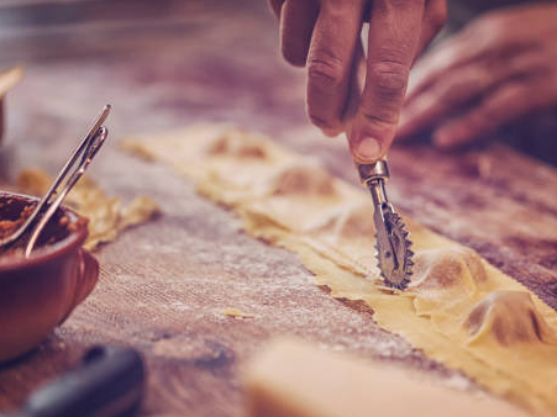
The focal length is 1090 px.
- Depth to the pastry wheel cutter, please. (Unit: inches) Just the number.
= 22.2
